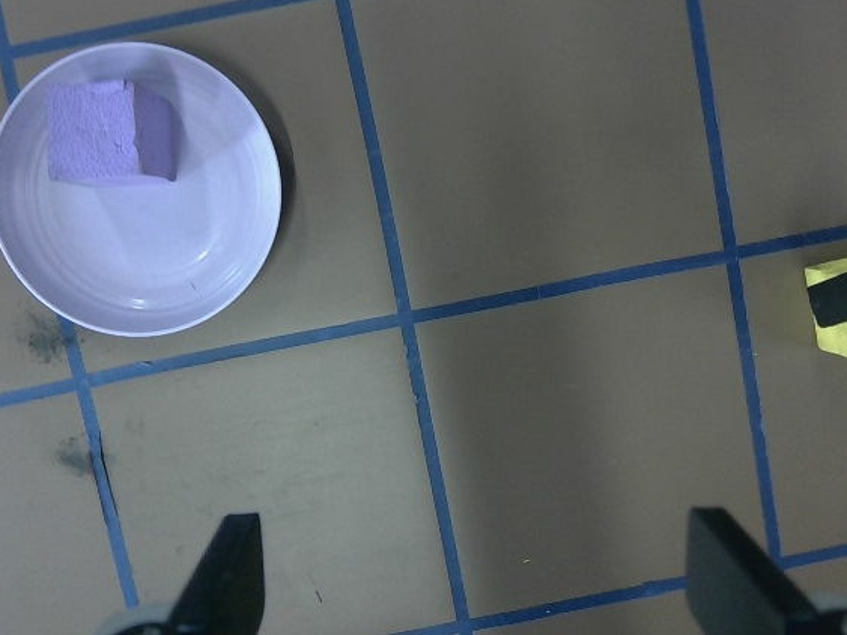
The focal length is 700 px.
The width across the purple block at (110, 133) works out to 3.2 inches.
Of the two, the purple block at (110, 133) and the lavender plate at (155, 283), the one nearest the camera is the purple block.
